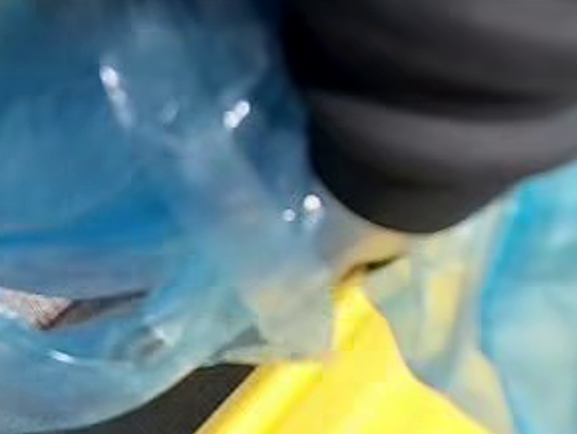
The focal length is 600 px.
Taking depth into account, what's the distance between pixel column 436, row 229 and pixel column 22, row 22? distance from pixel column 436, row 229 to pixel column 22, row 22 is roughly 2.4 inches
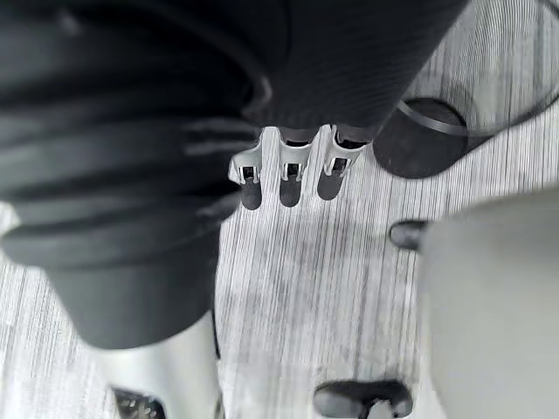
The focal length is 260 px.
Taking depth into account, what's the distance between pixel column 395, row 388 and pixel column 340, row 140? distance from pixel column 395, row 388 to pixel column 340, row 140 is roughly 21.7 inches
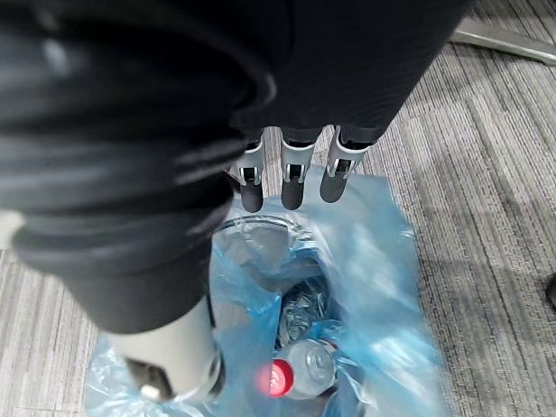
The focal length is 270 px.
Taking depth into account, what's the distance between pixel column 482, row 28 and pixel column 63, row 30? distance from pixel column 482, row 28 to pixel column 63, row 30 is roughly 23.8 inches
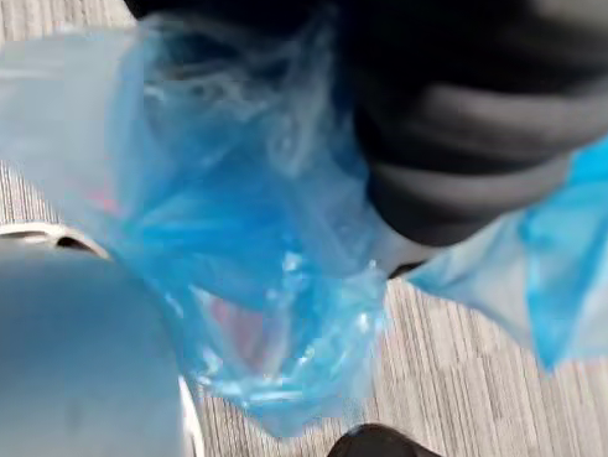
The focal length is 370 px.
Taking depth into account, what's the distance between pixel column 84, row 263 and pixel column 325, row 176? distance from pixel column 84, row 263 to pixel column 325, row 176 is roughly 3.8 inches
